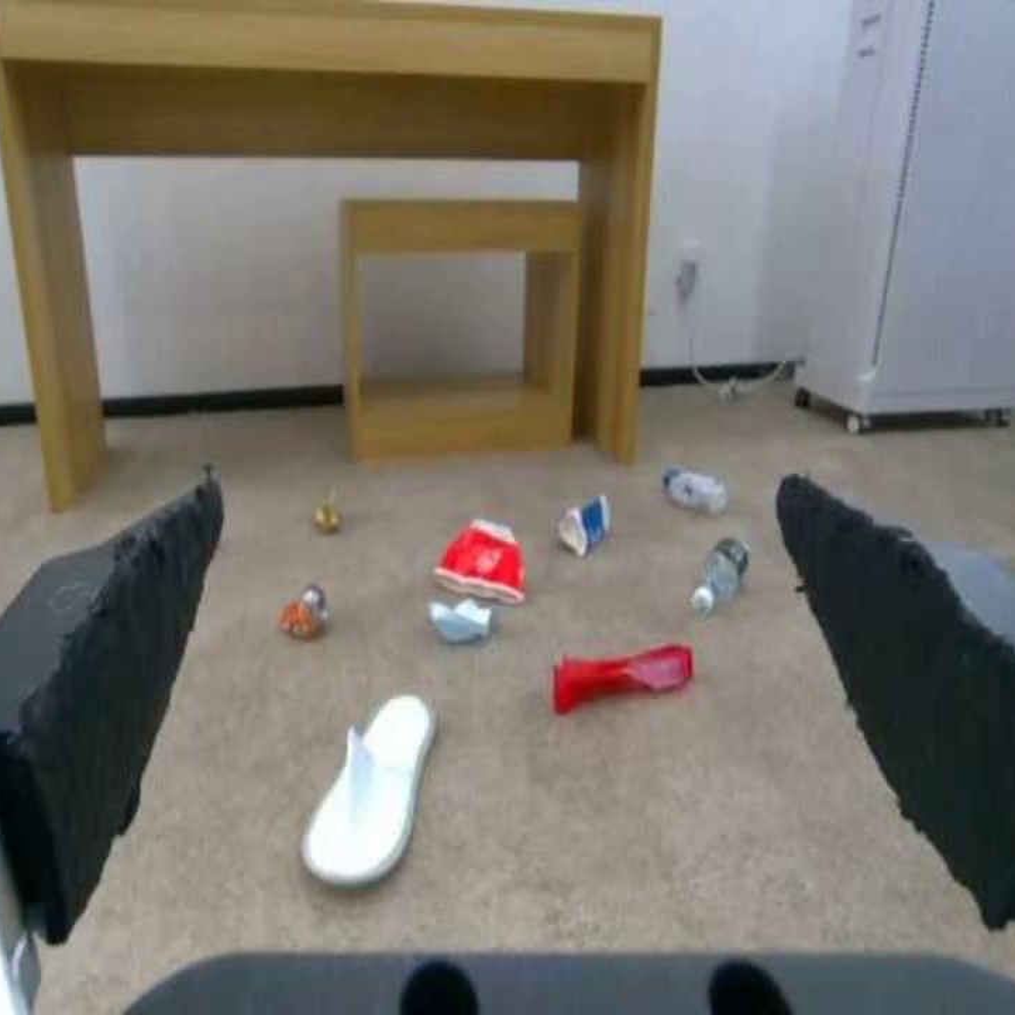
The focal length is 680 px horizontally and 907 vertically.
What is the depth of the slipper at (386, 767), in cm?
78.9
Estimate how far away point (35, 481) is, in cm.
158.0
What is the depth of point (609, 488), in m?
1.571
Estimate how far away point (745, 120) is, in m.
2.198
